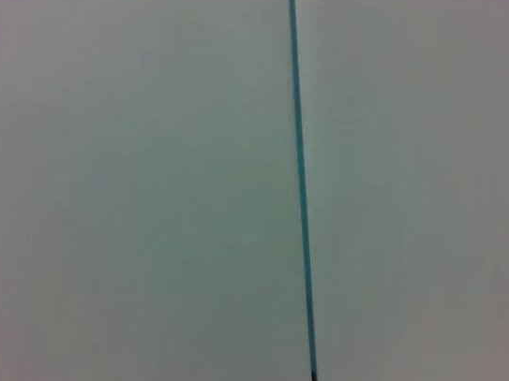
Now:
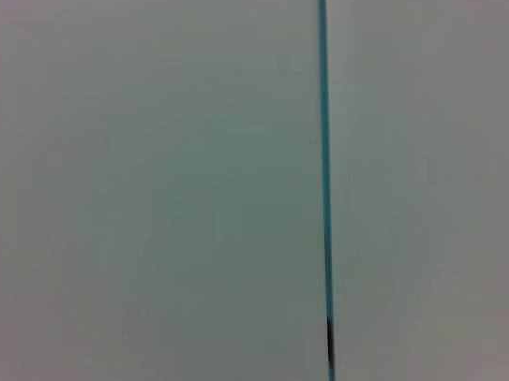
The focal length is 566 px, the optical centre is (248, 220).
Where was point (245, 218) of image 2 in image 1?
[247, 165]
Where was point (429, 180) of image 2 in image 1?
[418, 125]
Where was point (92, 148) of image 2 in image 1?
[104, 102]
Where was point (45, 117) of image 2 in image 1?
[60, 74]
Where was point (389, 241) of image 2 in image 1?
[381, 183]
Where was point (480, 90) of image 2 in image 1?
[467, 37]
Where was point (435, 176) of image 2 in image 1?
[424, 121]
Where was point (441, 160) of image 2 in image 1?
[430, 106]
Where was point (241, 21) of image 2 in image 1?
out of view
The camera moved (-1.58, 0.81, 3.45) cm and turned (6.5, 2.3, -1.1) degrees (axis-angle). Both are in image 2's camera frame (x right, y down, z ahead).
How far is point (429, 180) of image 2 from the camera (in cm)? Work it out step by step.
Match in image 1: (418, 125)
Lens distortion: small
Without the rotation = (418, 125) rotated by (-6.5, -2.3, 1.1) degrees = (393, 194)
Disparity in x = 393 - 429 = -36 px
Pixels from centre = 393 - 248 = 145 px
Depth = (focal length × move right - pixels from centre × move ahead) / disparity = (566 × (-1.58) - 145 × 3.45) / (-36) = (-894.28 - 500.25) / (-36) = -1394.53 / (-36) = 38.7 cm
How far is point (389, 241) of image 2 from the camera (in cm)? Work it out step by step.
Match in image 1: (381, 183)
Lens distortion: small
Without the rotation = (381, 183) rotated by (-6.5, -2.3, 1.1) degrees = (357, 250)
Disparity in x = 357 - 389 = -32 px
Pixels from centre = 357 - 248 = 109 px
Depth = (focal length × move right - pixels from centre × move ahead) / disparity = (566 × (-1.58) - 109 × 3.45) / (-32) = (-894.28 - 376.05) / (-32) = -1270.33 / (-32) = 39.7 cm
